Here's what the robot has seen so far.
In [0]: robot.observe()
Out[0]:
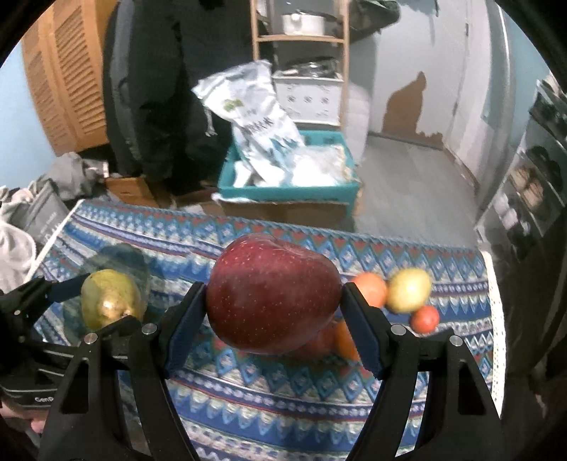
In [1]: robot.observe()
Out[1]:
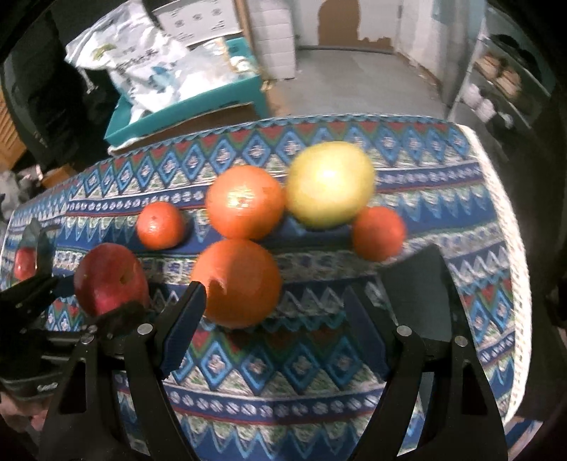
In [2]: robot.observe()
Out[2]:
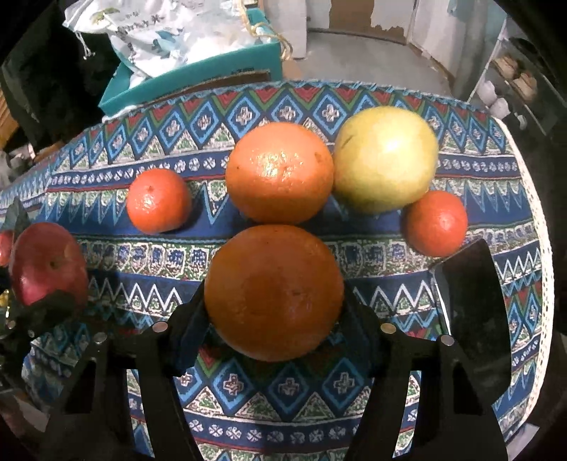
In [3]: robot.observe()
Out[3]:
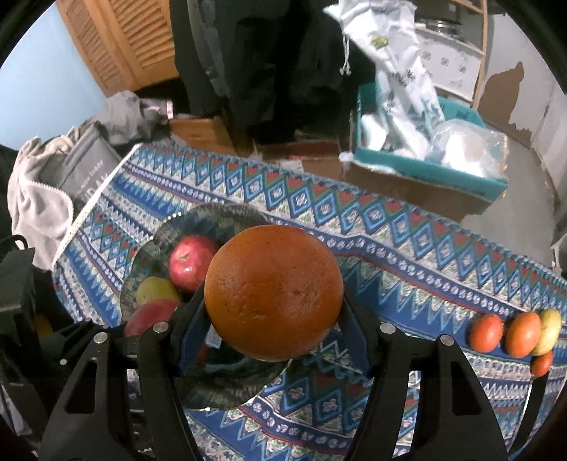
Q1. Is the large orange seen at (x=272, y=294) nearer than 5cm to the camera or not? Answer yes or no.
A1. no

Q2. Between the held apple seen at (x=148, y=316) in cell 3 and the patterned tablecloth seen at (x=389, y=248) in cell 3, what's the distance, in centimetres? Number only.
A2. 24.0

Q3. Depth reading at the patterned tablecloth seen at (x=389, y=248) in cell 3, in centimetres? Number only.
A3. 21.7

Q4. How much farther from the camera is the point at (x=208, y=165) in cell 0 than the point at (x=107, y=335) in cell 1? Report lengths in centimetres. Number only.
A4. 61.0

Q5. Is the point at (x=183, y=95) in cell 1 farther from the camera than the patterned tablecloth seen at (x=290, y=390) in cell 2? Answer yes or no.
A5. yes

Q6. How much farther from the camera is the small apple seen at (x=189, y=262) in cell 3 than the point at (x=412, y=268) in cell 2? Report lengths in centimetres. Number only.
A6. 9.5

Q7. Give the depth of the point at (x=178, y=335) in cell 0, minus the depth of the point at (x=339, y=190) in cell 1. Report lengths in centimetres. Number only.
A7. -7.7

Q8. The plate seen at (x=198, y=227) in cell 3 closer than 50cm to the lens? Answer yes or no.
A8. yes

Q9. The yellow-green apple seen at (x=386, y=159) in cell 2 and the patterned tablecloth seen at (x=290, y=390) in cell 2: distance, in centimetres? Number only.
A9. 15.2

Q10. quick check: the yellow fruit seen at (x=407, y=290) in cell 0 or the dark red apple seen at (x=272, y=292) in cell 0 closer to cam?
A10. dark red apple

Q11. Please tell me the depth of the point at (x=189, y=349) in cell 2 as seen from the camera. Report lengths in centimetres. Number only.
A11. 7.3

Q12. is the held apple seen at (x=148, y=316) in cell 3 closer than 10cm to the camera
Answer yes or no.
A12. no

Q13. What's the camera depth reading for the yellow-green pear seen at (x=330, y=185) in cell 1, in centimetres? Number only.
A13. 15.0

